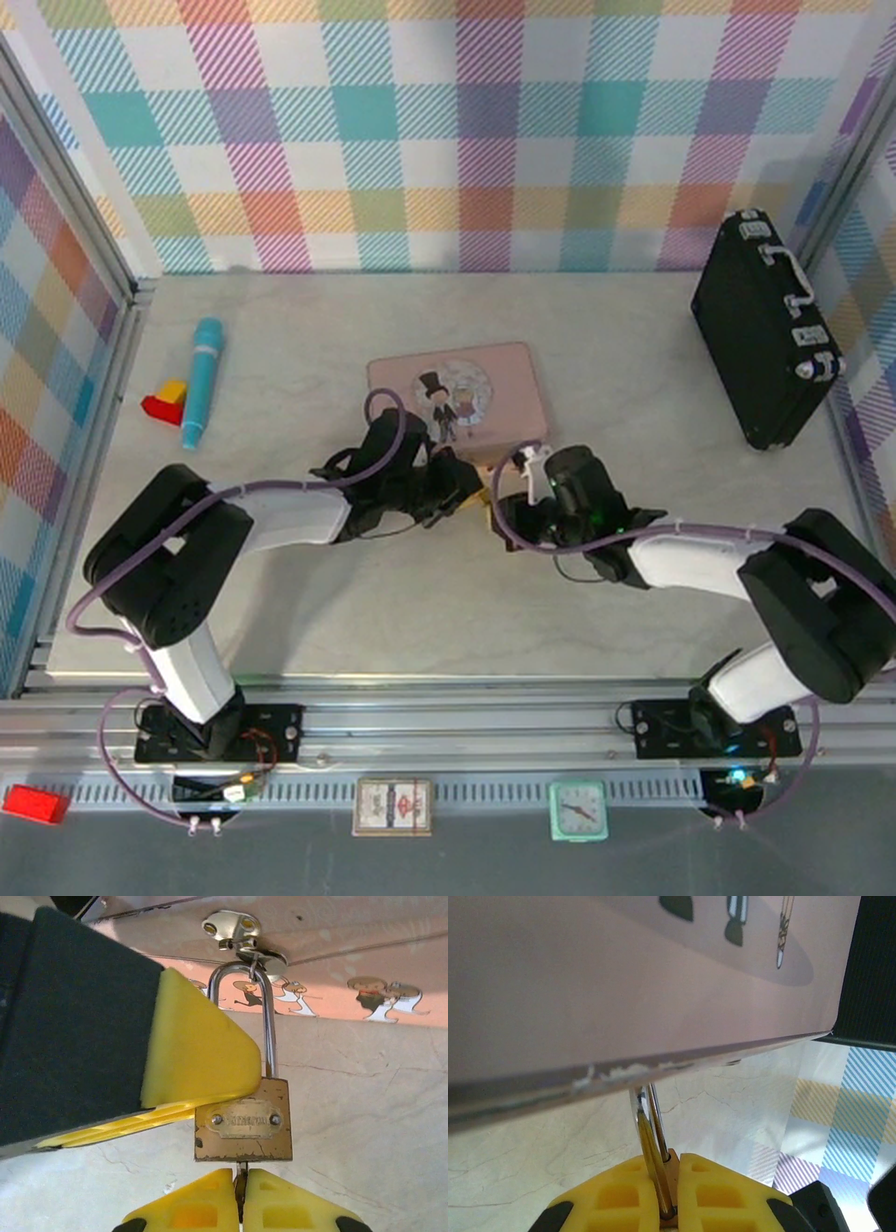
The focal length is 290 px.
Exercise: find the lateral displacement from the fingertips to the padlock @ x=244, y=1119. (Unit: centimeters) Tell me briefly. Answer: About 0.1 centimeters right, I think.
Which way should you move, and how far in each direction, so you point directly at the key @ x=240, y=1177 in centimeters? Tell me briefly. Answer: Approximately 0.0 centimeters left and 0.9 centimeters up.
Determine the lateral and vertical displacement of the end effector required to align it with the pink tin @ x=374, y=947 in the end effector's frame. (Unit: centimeters) Answer in a sentence. Answer: Translate 4.3 centimeters right and 6.8 centimeters up.
What distance is the padlock @ x=244, y=1119 from the camera at in centimeters? Answer in a sentence. Answer: The padlock @ x=244, y=1119 sits about 8.5 centimeters away.
Along the gripper's pointing direction, would the pink tin @ x=374, y=947 lie beyond a 7 centimeters advance? Answer: no
Looking at the wrist camera feed, what's the up/down separation between the padlock @ x=244, y=1119 and the gripper's pointing line in centimeters? Tell me briefly. Answer: Target offset 2.3 centimeters up.
